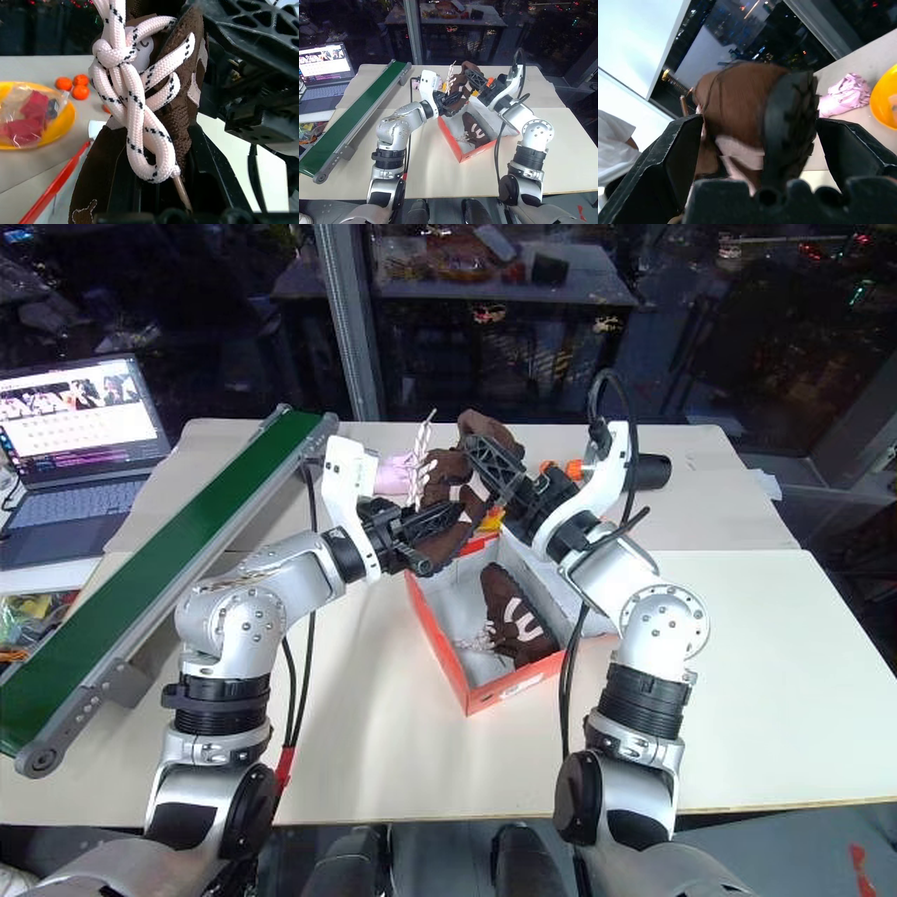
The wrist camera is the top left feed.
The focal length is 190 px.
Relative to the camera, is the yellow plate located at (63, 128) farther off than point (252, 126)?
yep
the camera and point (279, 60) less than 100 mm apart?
yep
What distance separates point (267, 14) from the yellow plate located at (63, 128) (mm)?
~362 mm
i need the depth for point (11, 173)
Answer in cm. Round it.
~27 cm
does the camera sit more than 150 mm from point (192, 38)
nope
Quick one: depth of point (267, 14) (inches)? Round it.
~3 in
